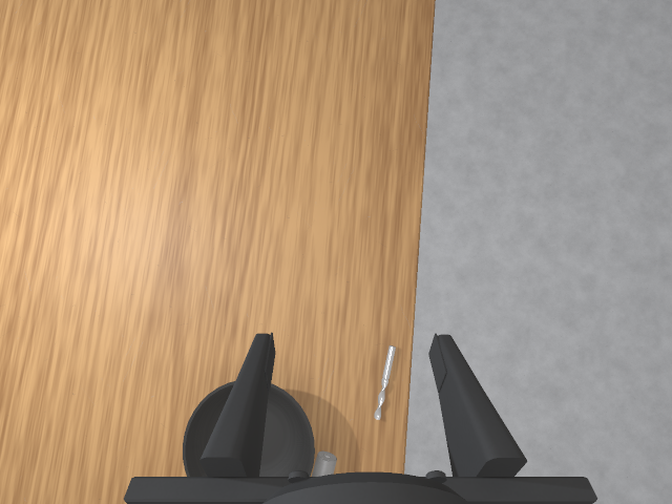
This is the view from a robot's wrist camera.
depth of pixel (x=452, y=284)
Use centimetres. About 118.7 centimetres.
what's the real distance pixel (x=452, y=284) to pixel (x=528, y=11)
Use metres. About 1.033 metres.
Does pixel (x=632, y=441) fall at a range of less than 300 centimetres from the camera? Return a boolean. True
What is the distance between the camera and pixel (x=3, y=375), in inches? About 16.2 inches.
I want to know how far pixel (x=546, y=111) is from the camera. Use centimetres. About 124.0 centimetres.
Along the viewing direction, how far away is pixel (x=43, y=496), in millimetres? About 393 millimetres.
